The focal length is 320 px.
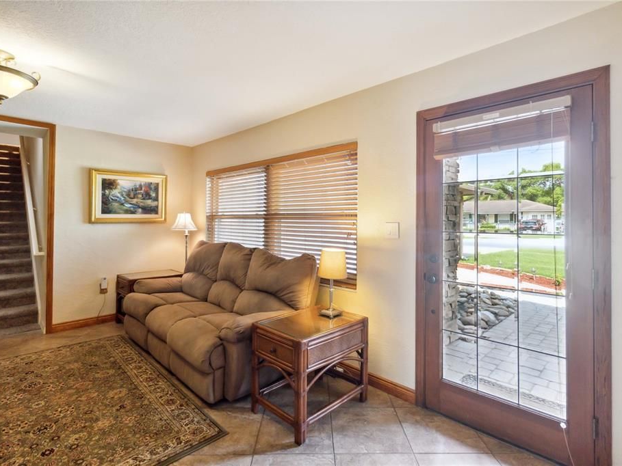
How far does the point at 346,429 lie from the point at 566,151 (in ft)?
7.00

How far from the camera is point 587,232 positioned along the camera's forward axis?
168cm

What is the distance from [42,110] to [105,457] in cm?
333

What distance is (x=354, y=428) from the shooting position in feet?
6.89

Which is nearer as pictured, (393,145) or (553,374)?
(553,374)

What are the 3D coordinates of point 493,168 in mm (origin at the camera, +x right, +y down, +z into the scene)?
(1165, -414, 2025)

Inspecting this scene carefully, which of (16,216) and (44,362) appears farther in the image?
(16,216)

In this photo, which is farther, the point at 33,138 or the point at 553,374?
the point at 33,138

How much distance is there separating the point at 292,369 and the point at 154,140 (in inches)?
156

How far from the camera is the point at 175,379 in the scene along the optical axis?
2722 mm

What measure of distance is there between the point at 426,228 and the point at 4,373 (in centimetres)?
374

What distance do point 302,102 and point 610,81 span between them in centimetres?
216

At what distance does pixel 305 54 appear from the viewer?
213cm

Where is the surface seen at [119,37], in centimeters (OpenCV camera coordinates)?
(-117, -120, 197)

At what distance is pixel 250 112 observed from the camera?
3.30 meters

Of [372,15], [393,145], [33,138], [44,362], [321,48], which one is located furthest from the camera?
[33,138]

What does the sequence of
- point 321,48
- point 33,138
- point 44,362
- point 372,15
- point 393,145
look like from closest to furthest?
1. point 372,15
2. point 321,48
3. point 393,145
4. point 44,362
5. point 33,138

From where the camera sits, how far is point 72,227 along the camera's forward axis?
13.0ft

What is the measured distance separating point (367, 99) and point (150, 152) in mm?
3323

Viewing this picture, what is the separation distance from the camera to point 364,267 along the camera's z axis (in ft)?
8.88

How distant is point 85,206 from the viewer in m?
4.04

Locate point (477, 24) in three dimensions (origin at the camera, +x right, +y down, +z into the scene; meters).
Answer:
(0.94, -1.18, 1.79)

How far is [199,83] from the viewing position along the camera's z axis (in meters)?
2.62
